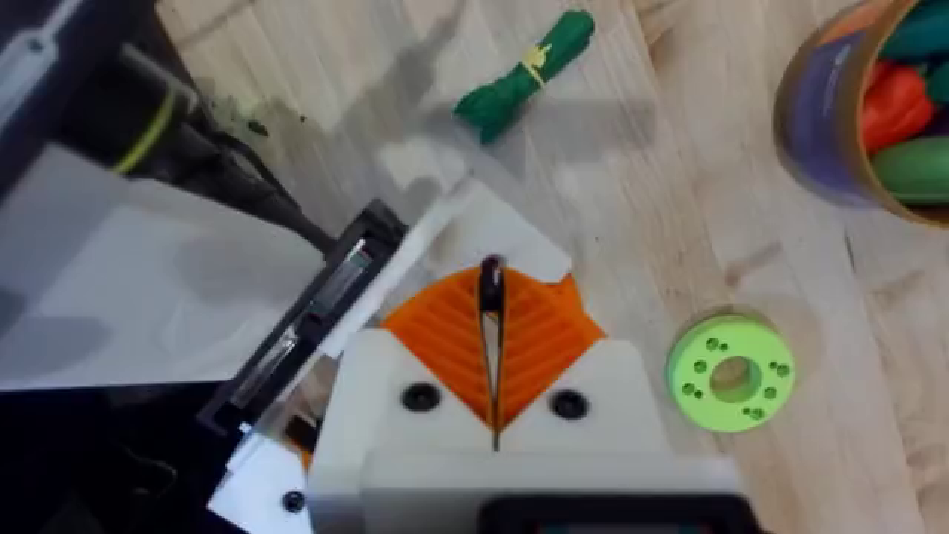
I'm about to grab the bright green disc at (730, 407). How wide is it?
8.7 centimeters
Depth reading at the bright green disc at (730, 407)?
40.1 centimeters
